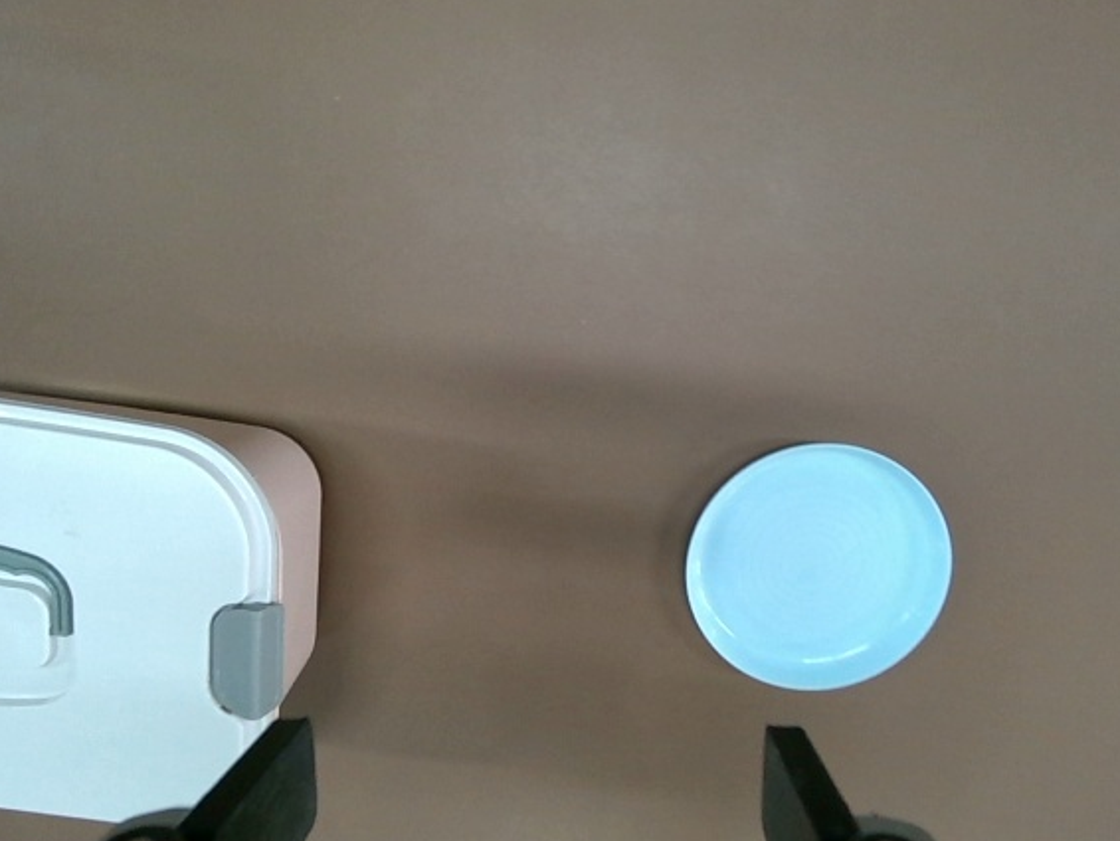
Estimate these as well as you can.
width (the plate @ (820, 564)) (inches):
7.3
